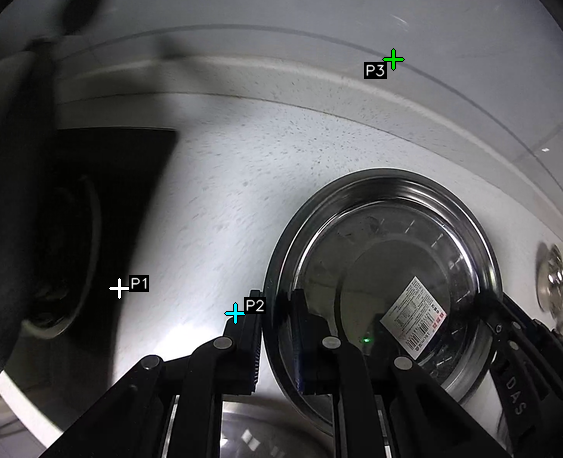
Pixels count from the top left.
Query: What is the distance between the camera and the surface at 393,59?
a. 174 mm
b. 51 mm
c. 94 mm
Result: a. 174 mm
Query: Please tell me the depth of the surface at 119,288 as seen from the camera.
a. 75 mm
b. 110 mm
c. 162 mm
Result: c. 162 mm
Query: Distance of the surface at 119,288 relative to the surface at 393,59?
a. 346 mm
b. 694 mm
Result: a. 346 mm
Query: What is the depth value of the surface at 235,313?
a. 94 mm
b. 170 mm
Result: b. 170 mm
